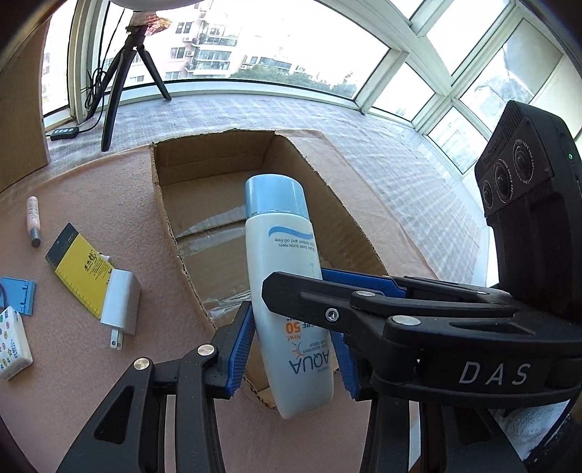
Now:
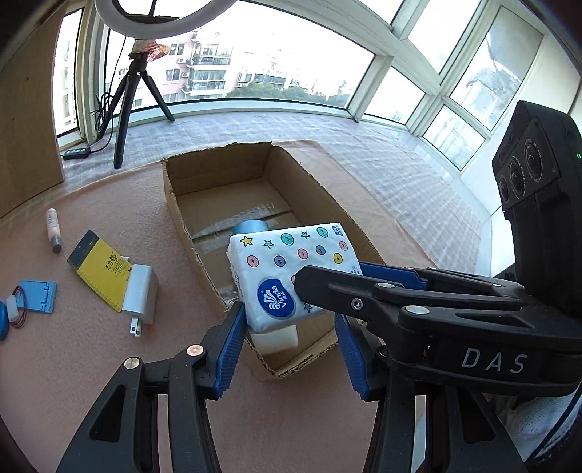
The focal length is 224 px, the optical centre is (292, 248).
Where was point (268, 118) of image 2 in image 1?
[272, 103]
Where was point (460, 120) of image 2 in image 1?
[466, 122]
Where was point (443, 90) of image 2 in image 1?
[454, 91]
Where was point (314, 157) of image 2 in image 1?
[318, 149]
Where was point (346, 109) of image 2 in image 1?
[354, 100]
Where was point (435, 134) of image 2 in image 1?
[438, 134]
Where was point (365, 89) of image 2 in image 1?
[375, 82]
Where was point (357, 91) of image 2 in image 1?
[367, 83]
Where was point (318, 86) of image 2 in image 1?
[323, 74]
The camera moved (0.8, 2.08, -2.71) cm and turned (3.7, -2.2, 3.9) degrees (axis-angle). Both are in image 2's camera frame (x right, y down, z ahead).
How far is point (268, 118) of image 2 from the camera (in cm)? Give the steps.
Same point in image 1: (272, 103)
Lens distortion: too large to triangulate
Depth ~ 52.6 cm
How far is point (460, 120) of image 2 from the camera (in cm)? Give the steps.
Same point in image 1: (466, 122)
Lens distortion: too large to triangulate
Depth ~ 95.8 cm
